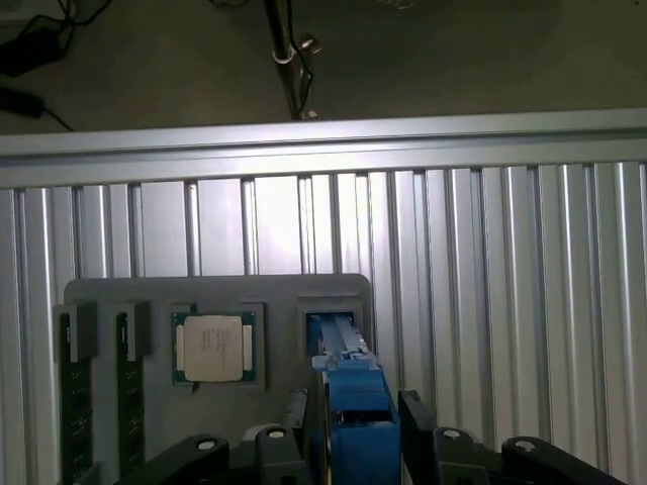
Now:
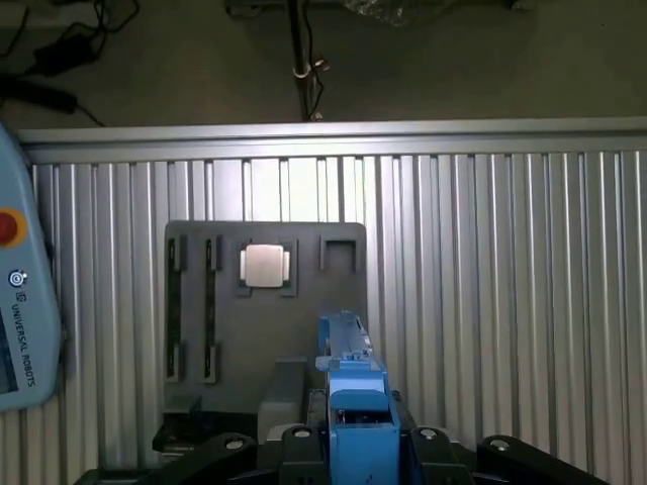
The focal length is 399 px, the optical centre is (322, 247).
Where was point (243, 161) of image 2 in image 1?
[186, 183]
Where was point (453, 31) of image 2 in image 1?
[464, 18]
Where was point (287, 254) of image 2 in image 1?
[249, 328]
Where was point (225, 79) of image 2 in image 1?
[209, 76]
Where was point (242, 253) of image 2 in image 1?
[178, 329]
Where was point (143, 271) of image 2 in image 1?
[37, 351]
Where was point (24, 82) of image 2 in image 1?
out of view
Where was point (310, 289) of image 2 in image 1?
[289, 379]
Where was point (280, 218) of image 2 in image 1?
[243, 269]
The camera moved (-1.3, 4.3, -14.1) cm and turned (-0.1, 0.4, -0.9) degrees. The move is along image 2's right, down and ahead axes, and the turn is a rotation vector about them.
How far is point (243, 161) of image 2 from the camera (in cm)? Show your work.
Match in image 1: (186, 183)
Lens distortion: small
Without the rotation = (186, 183) rotated by (0.1, -0.4, 0.9) degrees = (184, 180)
Parallax in x = 184 − 243 = -59 px
Pixels from centre = 184 − 322 = -138 px
Depth = (focal length × move right − pixels from centre × move ahead) / parallax = (399 × (-1.3) − (-138) × (-14.1)) / (-59) = (-518.7 − 1945.8) / (-59) = -2464.5 / (-59) = 41.8 cm
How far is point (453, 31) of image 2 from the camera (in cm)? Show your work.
Match in image 1: (464, 18)
Lens distortion: small
Without the rotation = (464, 18) rotated by (0.1, -0.4, 0.9) degrees = (465, 20)
Parallax in x = 465 − 453 = 12 px
Pixels from centre = 465 − 322 = 143 px
Depth = (focal length × move right − pixels from centre × move ahead) / parallax = (399 × (-1.3) − 143 × (-14.1)) / 12 = (-518.7 − (-2016.3)) / 12 = 1497.6 / 12 = 124.8 cm
